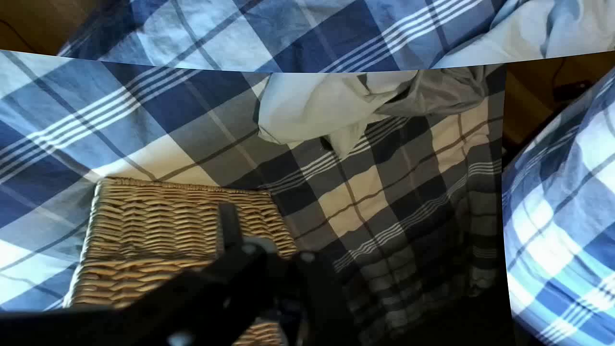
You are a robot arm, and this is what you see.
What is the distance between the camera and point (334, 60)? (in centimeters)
54.8 centimeters
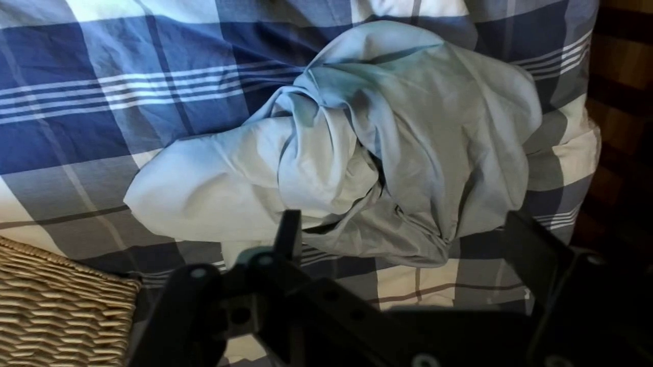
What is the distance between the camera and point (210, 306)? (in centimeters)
10.0 centimeters
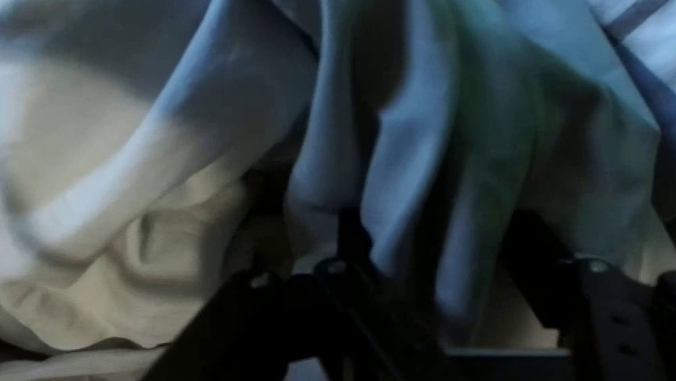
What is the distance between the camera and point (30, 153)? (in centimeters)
13.1 centimeters
